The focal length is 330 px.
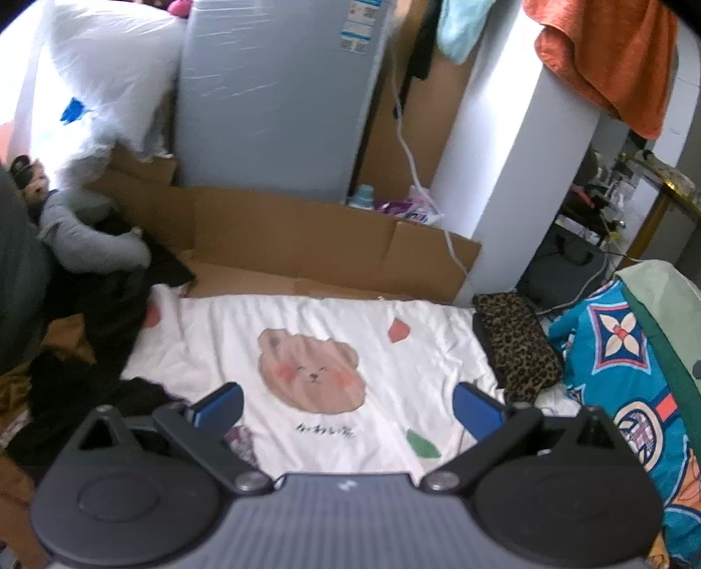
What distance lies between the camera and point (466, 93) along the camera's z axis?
28.32 inches

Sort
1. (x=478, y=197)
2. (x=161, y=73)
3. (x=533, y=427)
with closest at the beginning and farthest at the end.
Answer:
(x=533, y=427), (x=161, y=73), (x=478, y=197)

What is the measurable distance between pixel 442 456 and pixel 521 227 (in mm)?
570

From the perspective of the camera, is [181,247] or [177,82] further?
[181,247]

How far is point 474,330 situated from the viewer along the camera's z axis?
0.768 m

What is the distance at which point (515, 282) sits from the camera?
32.82 inches

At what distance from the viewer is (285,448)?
18.33 inches

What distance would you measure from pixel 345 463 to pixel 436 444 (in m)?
0.166

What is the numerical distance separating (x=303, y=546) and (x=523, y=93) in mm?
789

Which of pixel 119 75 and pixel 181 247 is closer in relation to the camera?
pixel 119 75

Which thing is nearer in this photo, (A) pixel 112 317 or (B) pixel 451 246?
(A) pixel 112 317

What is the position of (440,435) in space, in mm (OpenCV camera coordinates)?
(167, 223, 534)

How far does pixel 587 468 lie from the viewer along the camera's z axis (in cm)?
5.1

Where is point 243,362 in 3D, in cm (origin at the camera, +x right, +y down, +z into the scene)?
(-18.4, 9.3, 55.7)

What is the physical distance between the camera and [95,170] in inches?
18.91

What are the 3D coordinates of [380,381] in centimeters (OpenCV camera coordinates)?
(6.4, 13.4, 60.6)

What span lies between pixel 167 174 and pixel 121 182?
117 mm

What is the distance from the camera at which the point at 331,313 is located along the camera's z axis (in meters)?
0.708

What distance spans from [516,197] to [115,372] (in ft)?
2.903

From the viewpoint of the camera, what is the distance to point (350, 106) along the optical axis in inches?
22.61

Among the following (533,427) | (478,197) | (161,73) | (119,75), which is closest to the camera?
(533,427)

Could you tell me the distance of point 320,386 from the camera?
0.568 meters

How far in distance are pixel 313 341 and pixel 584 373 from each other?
2.115ft
